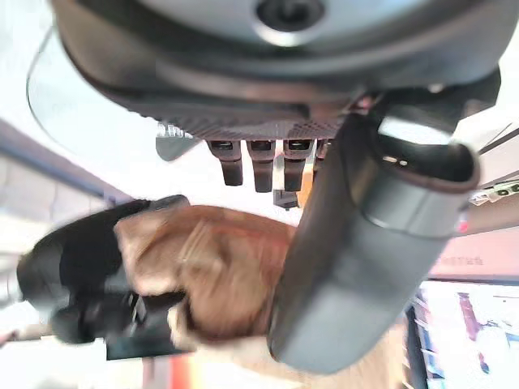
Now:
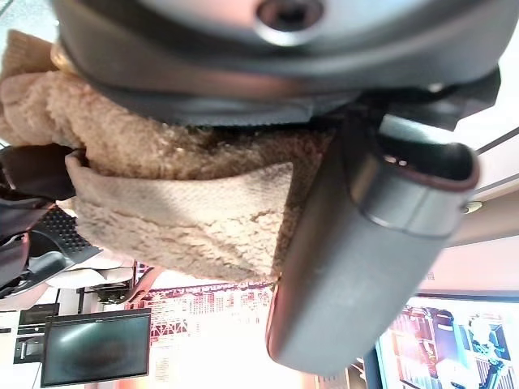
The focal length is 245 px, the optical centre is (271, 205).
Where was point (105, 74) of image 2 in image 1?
on the gripper
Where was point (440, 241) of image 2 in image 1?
on the gripper
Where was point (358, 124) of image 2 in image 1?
on the gripper
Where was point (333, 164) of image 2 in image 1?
on the gripper
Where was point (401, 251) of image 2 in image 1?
on the gripper
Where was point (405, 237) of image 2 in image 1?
on the gripper
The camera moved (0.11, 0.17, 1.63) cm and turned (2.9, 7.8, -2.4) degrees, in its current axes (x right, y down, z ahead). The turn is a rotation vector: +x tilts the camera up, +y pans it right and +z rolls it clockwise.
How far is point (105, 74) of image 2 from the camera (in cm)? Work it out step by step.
In image 1: it moves with the camera, so can't triangulate
Estimated depth ≈ 5.4 cm
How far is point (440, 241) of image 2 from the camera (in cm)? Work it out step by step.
In image 1: it moves with the camera, so can't triangulate
Estimated depth ≈ 6.0 cm
